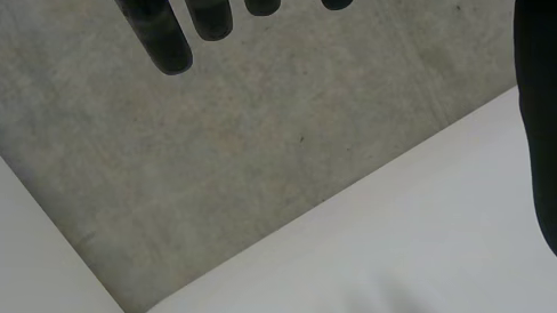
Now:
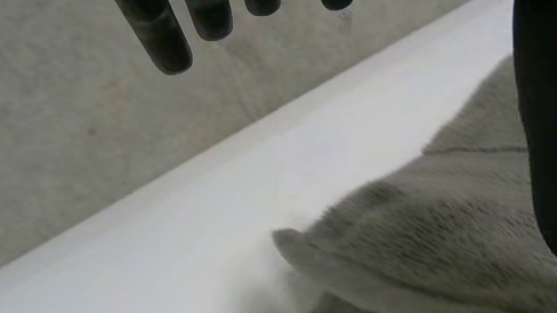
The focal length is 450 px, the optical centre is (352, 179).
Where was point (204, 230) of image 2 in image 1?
[433, 235]
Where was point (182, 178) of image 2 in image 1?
[384, 183]
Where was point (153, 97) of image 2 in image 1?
[354, 107]
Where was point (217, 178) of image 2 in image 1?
[425, 184]
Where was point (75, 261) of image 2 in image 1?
[302, 257]
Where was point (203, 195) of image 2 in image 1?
[416, 201]
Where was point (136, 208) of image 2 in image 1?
[344, 210]
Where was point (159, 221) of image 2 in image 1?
[375, 223]
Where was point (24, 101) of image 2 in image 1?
[251, 113]
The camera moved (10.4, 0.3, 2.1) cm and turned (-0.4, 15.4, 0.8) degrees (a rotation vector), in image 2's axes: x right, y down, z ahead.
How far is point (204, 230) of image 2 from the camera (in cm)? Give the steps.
In image 1: (433, 235)
Lens distortion: small
Without the rotation = (433, 235) rotated by (0.4, -15.4, -0.8) degrees = (312, 231)
Parallax in x = 312 − 204 = 108 px
Pixels from centre = 312 − 352 = -40 px
Depth = (focal length × move right − pixels from centre × move ahead) / parallax = (450 × 10.4 − (-40) × 2.1) / 108 = (4680 − (-84)) / 108 = 4764 / 108 = 44.1 cm
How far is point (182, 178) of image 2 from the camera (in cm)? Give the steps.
In image 1: (384, 183)
Lens distortion: small
Without the rotation = (384, 183) rotated by (0.4, -15.4, -0.8) degrees = (262, 180)
Parallax in x = 262 − 182 = 80 px
Pixels from centre = 262 − 352 = -90 px
Depth = (focal length × move right − pixels from centre × move ahead) / parallax = (450 × 10.4 − (-90) × 2.1) / 80 = (4680 − (-189)) / 80 = 4869 / 80 = 60.9 cm
